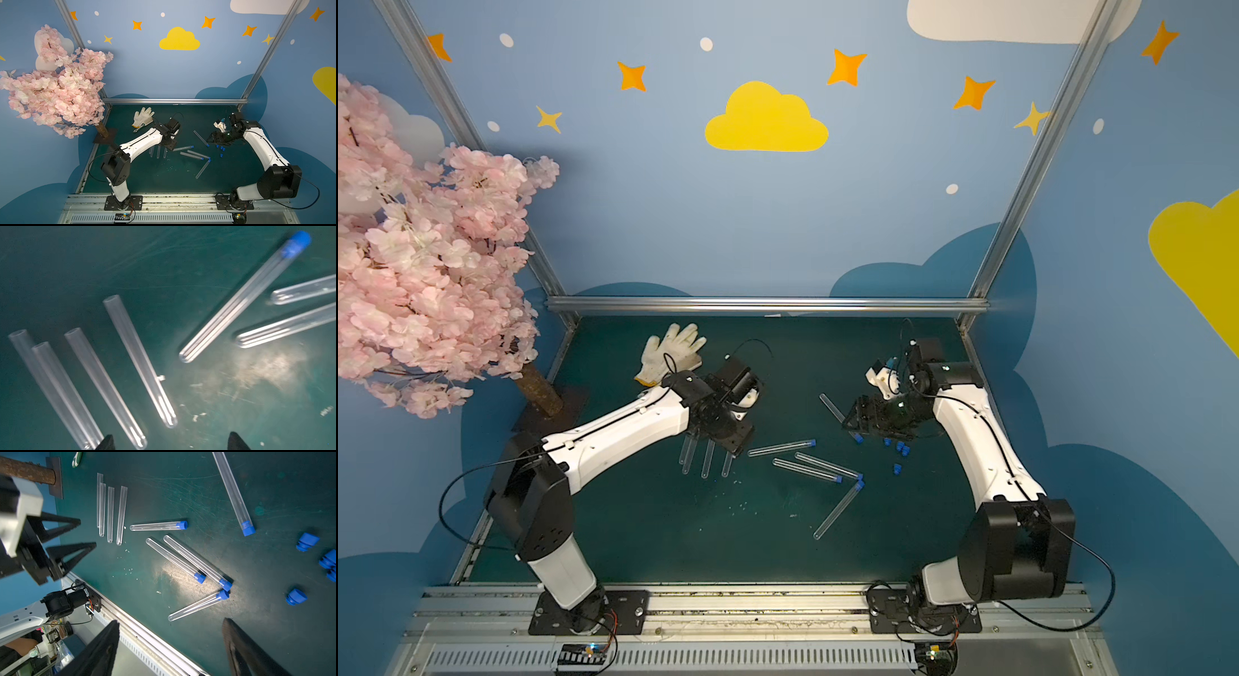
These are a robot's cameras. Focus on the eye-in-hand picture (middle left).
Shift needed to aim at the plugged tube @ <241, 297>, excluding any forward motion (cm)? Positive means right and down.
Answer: (+7, -4)
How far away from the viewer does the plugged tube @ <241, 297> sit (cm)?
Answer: 18
